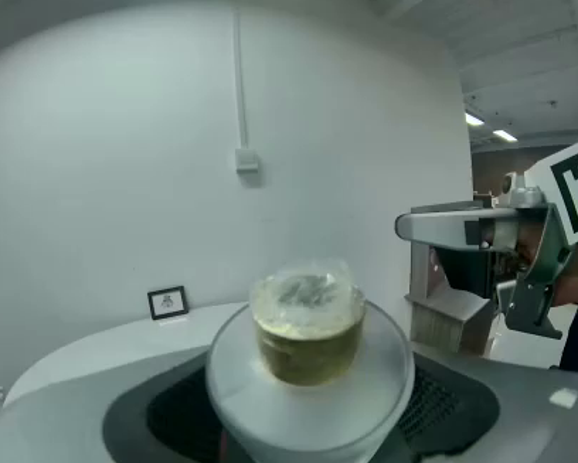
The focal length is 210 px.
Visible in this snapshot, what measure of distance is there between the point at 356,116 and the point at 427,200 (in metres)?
0.820

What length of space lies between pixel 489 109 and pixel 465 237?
477.0 centimetres

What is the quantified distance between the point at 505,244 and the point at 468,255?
49 millimetres

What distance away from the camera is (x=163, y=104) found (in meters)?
0.753

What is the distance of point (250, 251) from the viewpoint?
36.94 inches

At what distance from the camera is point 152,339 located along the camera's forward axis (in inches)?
25.76

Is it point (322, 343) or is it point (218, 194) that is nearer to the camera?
point (322, 343)

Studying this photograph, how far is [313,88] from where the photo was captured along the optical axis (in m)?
0.986

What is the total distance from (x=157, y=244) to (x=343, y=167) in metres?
0.943

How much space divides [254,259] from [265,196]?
11.35 inches

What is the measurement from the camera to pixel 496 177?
12.358 ft

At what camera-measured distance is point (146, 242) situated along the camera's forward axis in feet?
2.559

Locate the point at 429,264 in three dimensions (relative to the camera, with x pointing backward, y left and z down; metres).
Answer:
(-1.232, -0.935, 0.212)

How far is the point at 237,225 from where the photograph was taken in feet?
2.983

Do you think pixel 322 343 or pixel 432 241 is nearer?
pixel 322 343

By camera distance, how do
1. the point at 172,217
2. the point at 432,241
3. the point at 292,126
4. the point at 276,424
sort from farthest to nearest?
1. the point at 292,126
2. the point at 172,217
3. the point at 432,241
4. the point at 276,424

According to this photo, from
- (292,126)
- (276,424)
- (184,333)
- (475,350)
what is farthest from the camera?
(475,350)

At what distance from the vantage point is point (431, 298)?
1.255 meters

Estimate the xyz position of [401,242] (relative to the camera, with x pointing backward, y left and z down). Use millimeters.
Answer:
(-1307, -750, 71)

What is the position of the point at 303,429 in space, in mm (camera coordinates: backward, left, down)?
(-58, -4, 70)

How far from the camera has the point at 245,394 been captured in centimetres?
7.0

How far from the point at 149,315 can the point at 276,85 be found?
3.852 feet
